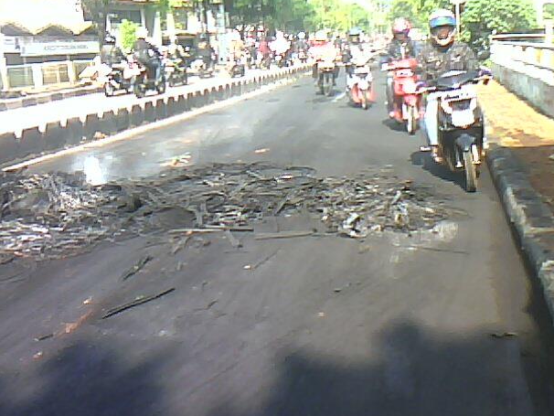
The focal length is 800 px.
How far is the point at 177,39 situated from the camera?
65.2 metres

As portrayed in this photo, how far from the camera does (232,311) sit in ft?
15.9

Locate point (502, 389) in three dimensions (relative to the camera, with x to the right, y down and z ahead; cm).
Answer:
(104, 84, 369)

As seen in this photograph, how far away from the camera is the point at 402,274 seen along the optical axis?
18.0ft

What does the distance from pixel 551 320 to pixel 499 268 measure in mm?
1153

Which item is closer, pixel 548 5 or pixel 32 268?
pixel 32 268

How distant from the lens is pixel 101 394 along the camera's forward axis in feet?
12.4

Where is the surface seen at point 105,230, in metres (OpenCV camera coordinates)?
(-1.51, 0.20, 7.01)

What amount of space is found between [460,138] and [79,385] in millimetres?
5244

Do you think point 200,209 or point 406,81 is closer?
point 200,209

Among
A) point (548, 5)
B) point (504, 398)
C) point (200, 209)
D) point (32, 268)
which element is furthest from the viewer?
point (548, 5)

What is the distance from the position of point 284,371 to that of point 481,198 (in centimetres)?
446

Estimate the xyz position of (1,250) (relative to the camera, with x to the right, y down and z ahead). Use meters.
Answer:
(-2.25, 0.34, 6.50)

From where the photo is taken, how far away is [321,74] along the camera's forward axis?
845 inches

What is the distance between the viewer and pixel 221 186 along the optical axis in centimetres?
865

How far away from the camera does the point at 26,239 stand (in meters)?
6.75

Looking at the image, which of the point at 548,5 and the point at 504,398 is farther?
the point at 548,5

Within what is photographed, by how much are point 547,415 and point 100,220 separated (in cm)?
485

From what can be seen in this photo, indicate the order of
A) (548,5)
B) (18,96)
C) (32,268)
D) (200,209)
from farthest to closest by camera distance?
1. (548,5)
2. (18,96)
3. (200,209)
4. (32,268)

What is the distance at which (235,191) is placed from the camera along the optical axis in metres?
8.32

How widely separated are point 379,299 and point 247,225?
231cm

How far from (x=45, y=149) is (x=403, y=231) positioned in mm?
8612

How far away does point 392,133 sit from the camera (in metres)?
13.1
